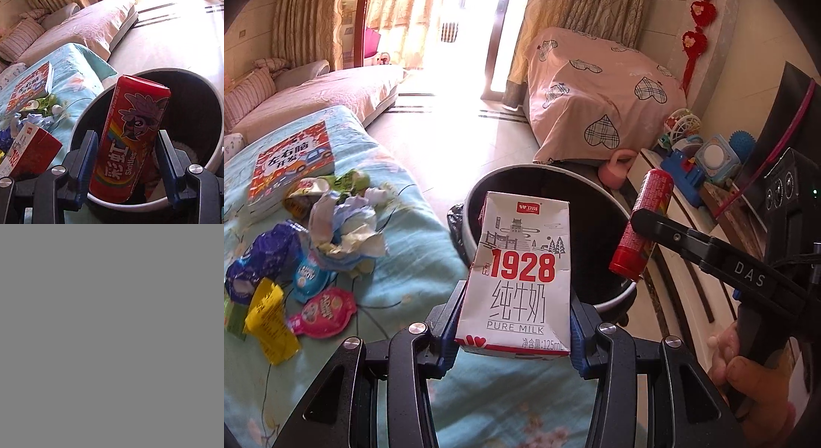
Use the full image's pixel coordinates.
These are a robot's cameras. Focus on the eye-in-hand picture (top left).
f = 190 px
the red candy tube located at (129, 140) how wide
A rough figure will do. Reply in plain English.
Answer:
I'd estimate 0.03 metres.
